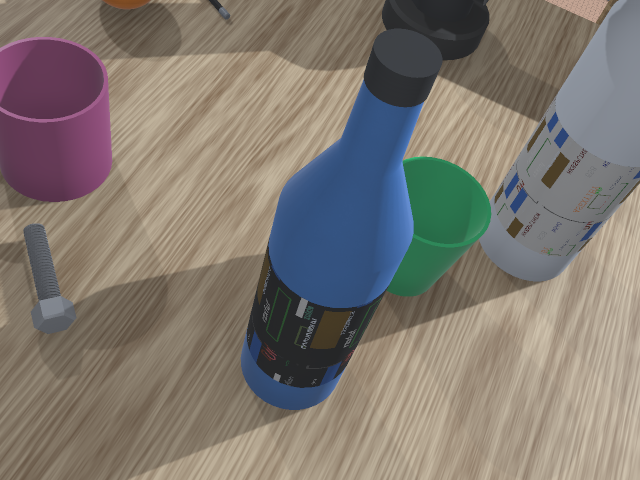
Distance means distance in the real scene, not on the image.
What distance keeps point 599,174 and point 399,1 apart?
34.2 cm

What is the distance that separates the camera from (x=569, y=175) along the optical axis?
53.5cm

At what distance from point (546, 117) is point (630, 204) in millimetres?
223

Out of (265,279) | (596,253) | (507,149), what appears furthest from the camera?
(507,149)

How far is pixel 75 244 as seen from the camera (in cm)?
56.9

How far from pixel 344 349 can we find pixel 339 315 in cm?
5.3

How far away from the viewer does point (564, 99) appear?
1.707 ft

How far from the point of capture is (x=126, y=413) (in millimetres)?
501

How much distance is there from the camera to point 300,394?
0.504 meters

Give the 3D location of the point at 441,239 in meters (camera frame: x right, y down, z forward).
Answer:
(0.101, 0.000, 0.608)

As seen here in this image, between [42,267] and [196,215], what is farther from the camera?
[196,215]

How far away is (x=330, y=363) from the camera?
46.9 centimetres

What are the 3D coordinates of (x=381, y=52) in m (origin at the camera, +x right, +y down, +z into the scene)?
(0.025, -0.078, 0.303)

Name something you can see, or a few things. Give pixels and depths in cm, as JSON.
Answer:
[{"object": "bolt", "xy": [46, 284], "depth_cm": 52.4}, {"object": "bottle", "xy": [339, 234], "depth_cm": 36.5}]

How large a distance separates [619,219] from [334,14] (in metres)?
0.365

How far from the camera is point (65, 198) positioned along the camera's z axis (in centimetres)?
58.7

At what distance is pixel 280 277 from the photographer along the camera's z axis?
409 mm

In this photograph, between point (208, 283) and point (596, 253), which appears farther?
point (596, 253)
